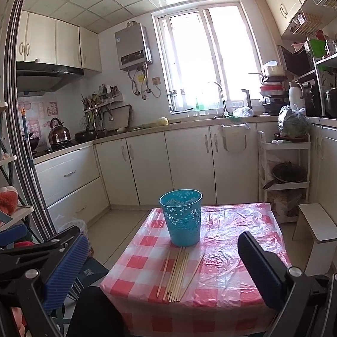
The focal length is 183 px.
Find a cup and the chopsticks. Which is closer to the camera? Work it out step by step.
Cup: pixel (182, 218), depth ≈ 53.2 cm
Chopsticks: pixel (178, 274), depth ≈ 45.7 cm
Compare the depths: 45.7 < 53.2
Closer to the camera: chopsticks
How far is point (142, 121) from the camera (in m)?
2.050
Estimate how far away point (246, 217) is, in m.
0.657
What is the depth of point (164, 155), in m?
1.548
